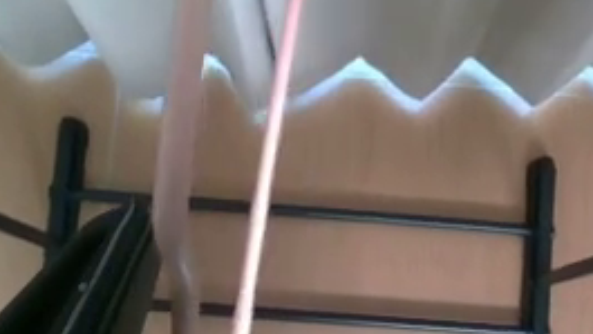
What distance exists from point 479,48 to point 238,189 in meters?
0.445

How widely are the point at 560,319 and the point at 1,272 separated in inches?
34.95

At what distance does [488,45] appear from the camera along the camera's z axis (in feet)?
3.490

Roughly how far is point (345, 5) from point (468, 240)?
0.450 metres

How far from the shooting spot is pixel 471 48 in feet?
3.516

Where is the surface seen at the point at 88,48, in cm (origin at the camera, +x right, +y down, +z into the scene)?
(-34.1, -19.3, 128.8)

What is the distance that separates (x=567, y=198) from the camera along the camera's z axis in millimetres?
1177

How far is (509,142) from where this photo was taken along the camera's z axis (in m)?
1.207

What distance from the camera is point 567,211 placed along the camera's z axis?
116.9 cm

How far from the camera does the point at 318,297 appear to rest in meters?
1.154

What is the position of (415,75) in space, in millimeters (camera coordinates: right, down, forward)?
(184, -139, 1127)

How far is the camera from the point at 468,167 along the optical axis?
1.202m

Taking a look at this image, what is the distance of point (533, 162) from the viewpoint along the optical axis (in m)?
1.189

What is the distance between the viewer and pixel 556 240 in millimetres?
1159

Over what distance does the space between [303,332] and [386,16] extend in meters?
0.499

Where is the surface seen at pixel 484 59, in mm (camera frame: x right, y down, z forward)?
(289, -163, 1113)

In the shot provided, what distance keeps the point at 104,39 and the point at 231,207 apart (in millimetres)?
314
